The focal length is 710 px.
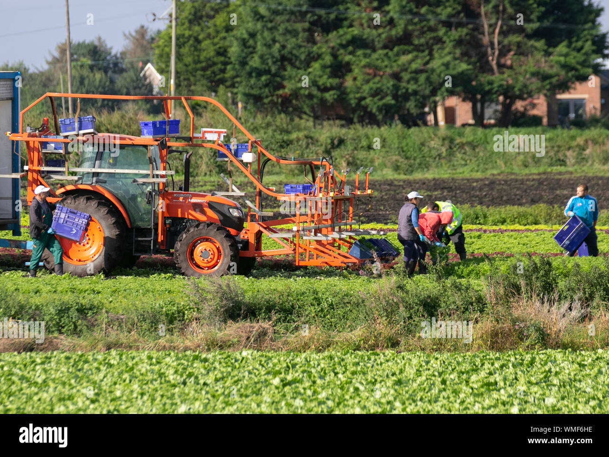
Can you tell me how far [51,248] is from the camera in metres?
11.4

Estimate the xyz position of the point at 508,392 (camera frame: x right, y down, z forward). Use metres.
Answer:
(1.86, 1.49, 6.48)

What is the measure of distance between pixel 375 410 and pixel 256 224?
600 cm

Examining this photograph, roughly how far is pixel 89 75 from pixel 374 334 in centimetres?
5611

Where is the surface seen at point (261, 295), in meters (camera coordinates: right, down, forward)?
(-0.56, 0.86, 9.23)

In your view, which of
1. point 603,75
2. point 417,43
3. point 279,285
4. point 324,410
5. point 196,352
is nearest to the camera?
point 324,410

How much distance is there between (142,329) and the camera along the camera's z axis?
8.60 metres

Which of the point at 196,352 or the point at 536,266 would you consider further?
the point at 536,266

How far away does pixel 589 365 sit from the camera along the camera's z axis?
747cm

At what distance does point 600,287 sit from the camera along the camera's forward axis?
9852 millimetres

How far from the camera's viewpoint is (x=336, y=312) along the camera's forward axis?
9.18 m

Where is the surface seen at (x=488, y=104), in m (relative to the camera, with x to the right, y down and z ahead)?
(12.93, -8.72, 49.98)

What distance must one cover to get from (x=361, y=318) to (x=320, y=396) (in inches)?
106

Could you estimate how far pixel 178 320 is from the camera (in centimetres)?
893

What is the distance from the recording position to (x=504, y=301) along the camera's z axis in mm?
9292

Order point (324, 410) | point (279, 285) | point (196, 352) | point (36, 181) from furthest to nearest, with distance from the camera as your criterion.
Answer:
point (36, 181), point (279, 285), point (196, 352), point (324, 410)

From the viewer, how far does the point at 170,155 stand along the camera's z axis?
1139 inches

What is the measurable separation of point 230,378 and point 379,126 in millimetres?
36639

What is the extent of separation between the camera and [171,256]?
40.5 ft

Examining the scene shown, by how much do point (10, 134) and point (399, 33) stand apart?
3210 cm

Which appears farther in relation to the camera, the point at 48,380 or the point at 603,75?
the point at 603,75

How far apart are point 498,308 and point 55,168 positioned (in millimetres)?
7278
